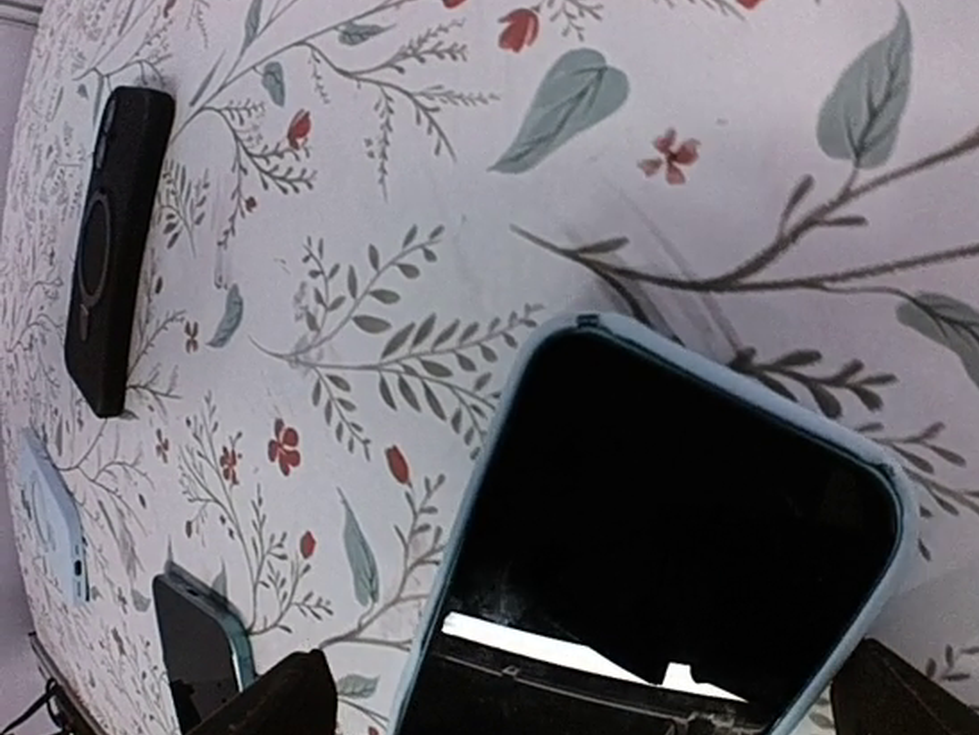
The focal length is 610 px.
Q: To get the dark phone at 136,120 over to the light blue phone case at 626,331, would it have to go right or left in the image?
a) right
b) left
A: a)
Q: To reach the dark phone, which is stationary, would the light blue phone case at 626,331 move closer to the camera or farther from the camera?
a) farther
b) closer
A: a)
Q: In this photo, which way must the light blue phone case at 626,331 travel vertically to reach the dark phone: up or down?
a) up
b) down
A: a)
